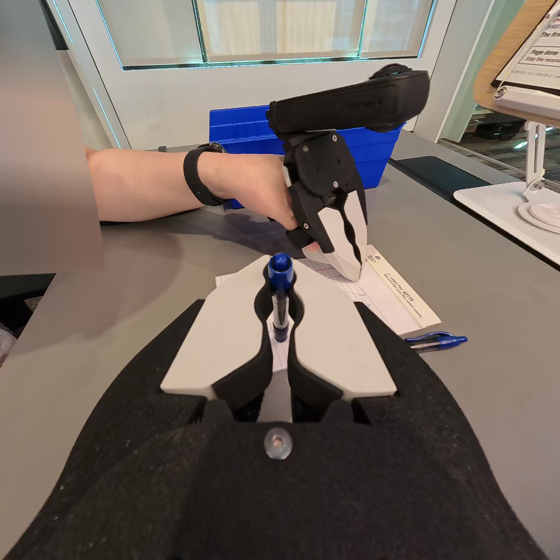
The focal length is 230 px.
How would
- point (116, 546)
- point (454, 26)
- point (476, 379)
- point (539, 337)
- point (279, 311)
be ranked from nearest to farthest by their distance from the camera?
point (116, 546) → point (279, 311) → point (476, 379) → point (539, 337) → point (454, 26)

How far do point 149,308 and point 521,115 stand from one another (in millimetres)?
491

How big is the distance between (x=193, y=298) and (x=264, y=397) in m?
0.130

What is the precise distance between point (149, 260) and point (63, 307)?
3.88 inches

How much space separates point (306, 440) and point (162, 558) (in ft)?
0.093

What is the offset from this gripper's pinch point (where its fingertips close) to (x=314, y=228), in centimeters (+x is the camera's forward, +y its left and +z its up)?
(7.0, -3.2, 3.7)

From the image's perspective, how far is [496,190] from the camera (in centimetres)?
40.1

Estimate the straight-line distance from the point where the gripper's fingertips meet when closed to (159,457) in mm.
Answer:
109

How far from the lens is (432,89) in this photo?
8.770 feet

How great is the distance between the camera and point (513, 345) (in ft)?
0.685

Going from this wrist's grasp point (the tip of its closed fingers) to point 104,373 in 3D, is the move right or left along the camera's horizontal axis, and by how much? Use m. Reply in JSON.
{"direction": "left", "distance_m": 0.149}

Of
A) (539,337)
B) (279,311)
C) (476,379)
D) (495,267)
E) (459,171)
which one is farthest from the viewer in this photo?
(459,171)

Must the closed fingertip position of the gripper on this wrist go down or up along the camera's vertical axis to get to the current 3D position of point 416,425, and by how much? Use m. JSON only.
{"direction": "down", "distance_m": 0.045}

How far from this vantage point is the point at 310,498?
4.1 centimetres

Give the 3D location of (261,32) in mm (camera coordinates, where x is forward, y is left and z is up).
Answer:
(2121, 165, 2231)

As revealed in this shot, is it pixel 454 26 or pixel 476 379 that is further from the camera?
pixel 454 26

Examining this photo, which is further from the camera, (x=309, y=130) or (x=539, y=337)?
(x=539, y=337)

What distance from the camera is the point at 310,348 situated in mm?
74

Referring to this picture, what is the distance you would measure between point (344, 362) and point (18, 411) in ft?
0.850

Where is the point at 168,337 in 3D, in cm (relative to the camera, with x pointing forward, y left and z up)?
(7.7, 3.7, -1.9)

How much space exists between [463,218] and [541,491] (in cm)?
32.5

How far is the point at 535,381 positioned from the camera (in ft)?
0.614

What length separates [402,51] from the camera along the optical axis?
2.510 meters

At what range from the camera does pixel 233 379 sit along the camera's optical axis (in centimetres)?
6.5

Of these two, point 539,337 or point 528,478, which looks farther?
point 539,337

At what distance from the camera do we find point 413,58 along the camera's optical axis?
2.534m

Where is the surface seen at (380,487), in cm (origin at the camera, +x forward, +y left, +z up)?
(4.3, -1.8, -3.8)
